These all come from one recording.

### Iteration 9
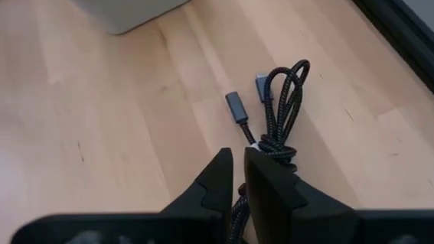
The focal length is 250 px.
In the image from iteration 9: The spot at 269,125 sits 205 millimetres from the camera.
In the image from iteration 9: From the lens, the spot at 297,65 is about 192 millimetres away.

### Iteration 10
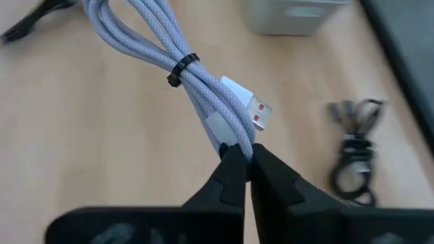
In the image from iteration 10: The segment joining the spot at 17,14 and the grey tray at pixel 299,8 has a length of 377 millimetres.

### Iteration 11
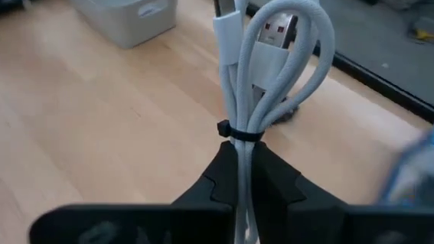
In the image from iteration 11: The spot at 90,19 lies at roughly 421 millimetres from the camera.
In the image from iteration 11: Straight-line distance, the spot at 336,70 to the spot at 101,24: 409 millimetres.
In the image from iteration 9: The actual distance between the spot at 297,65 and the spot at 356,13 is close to 106 millimetres.
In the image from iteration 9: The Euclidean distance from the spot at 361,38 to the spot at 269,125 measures 125 millimetres.
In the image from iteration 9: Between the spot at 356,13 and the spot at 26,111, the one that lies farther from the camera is the spot at 26,111.
